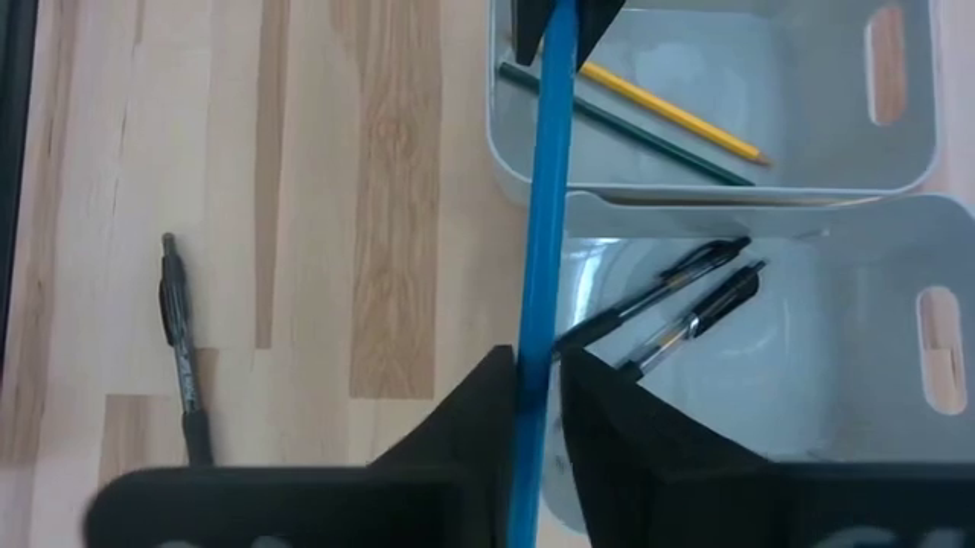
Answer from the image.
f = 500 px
Prompt: Along the approach direction, how far must the gripper still advance to reach the yellow pencil near (747,149)?
Response: 19.7 cm.

Prompt: Give the lateral move that would center the gripper on the yellow pencil near (747,149).
Response: Right 13.9 cm.

Prompt: To get the yellow pencil near (747,149) straight ahead of the gripper, up or down in its camera view?
Response: Up.

